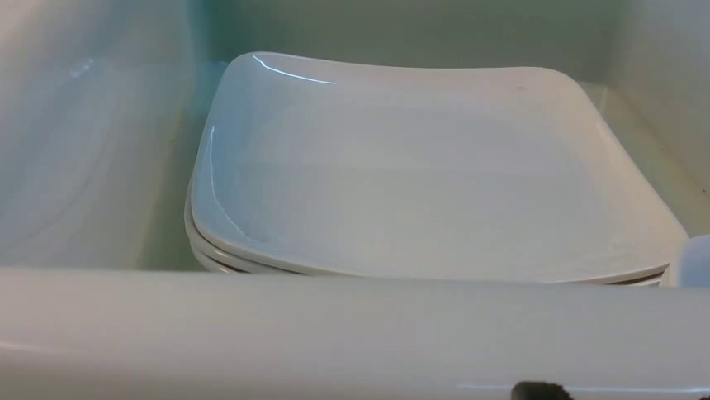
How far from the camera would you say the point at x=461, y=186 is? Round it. about 39 cm
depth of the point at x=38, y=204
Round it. about 24 cm
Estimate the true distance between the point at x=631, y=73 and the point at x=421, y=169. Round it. about 23 cm
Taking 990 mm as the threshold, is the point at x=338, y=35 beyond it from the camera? no
